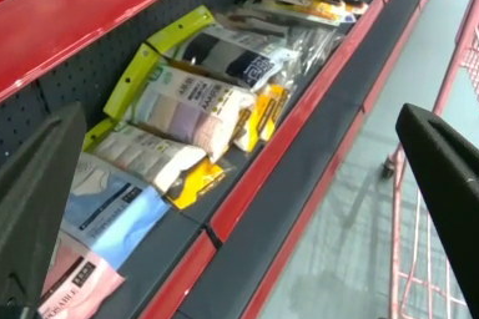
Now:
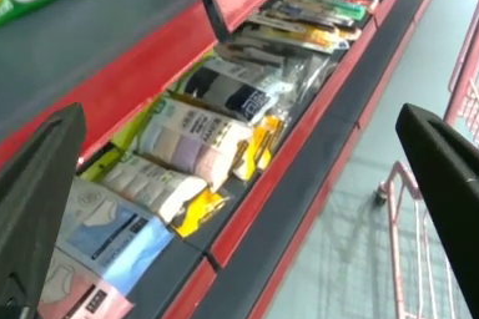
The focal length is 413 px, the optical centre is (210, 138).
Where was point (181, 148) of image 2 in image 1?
[179, 117]
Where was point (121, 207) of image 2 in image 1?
[113, 176]
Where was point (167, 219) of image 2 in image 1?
[163, 189]
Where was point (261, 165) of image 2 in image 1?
[264, 135]
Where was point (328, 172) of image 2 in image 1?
[332, 155]
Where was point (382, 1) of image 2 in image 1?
out of view
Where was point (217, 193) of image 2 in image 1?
[217, 164]
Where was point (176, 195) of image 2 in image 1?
[173, 164]
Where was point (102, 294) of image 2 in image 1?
[91, 267]
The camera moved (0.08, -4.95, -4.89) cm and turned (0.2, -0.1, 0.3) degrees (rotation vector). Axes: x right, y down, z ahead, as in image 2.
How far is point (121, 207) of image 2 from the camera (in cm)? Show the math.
In image 1: (113, 176)
Lens distortion: small
Corrected for the turn = (113, 176) rotated by (-0.2, 0.1, -0.3) degrees = (114, 178)
Disparity in y = 178 − 207 = -29 px
Pixels from centre = 178 − 138 = 40 px
Depth = (focal length × move down − pixels from centre × move ahead) / disparity = (413 × (-4.95) − 40 × (-4.89)) / (-29) = (-2044.35 − (-195.6)) / (-29) = -1848.75 / (-29) = 63.8 cm
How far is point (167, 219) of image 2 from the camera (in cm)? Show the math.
In image 1: (163, 189)
Lens distortion: small
Corrected for the turn = (163, 189) rotated by (-0.2, 0.1, -0.3) degrees = (164, 191)
Disparity in y = 191 − 219 = -28 px
Pixels from centre = 191 − 138 = 53 px
Depth = (focal length × move down − pixels from centre × move ahead) / disparity = (413 × (-4.95) − 53 × (-4.89)) / (-28) = (-2044.35 − (-259.17)) / (-28) = -1785.18 / (-28) = 63.8 cm
